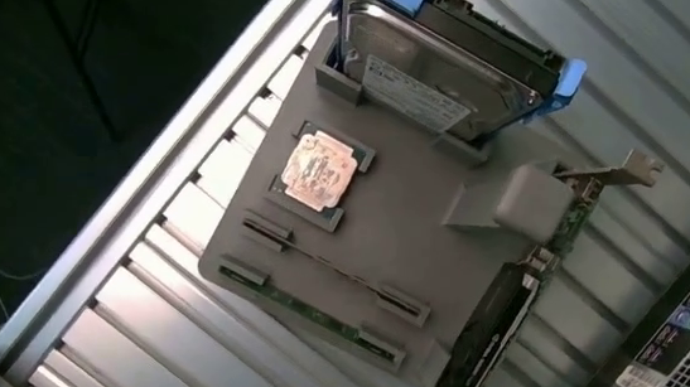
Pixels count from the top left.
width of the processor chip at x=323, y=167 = 4 cm.
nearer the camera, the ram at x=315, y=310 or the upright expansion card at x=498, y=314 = The upright expansion card.
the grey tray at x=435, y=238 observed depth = 36 cm.
